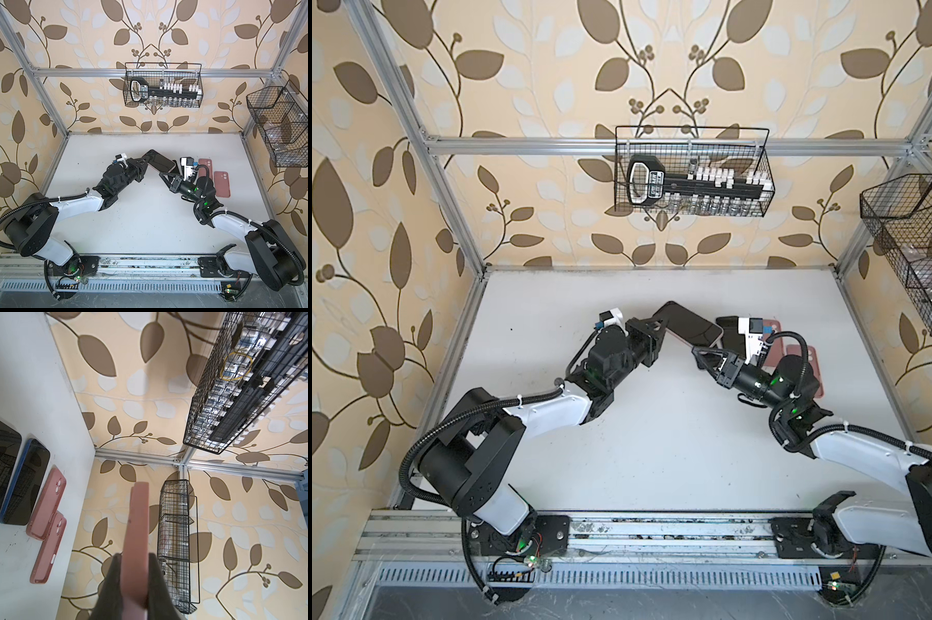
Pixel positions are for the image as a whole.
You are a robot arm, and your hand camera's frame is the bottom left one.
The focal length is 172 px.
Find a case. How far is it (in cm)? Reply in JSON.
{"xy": [137, 520], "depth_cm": 8.6}
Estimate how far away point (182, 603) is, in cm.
56.9
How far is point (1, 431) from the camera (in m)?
0.248
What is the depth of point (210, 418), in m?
0.329
